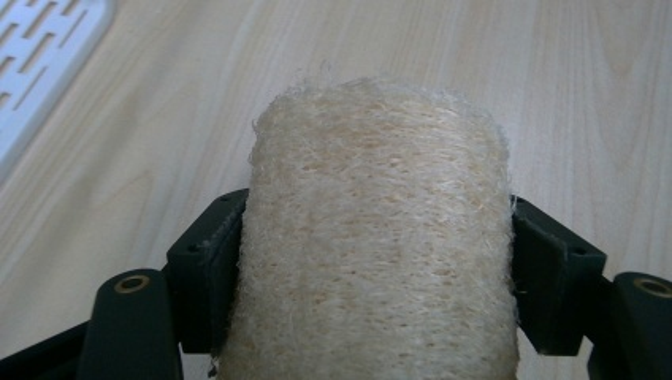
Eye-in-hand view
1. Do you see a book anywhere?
No
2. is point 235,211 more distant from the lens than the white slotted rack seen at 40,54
No
